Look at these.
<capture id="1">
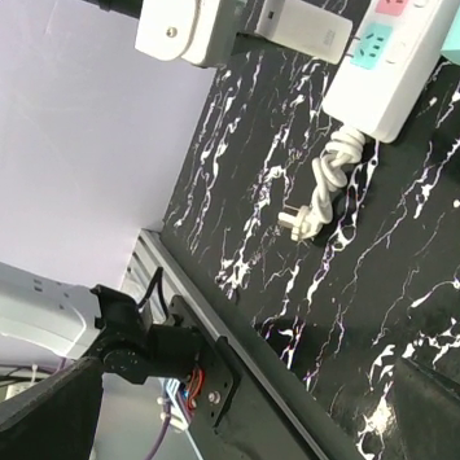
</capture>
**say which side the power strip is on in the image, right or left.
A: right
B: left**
A: right

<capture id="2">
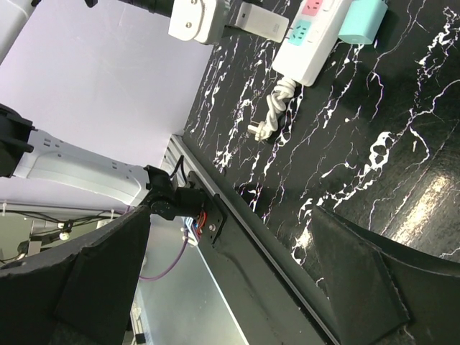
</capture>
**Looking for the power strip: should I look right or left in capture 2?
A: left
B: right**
B: right

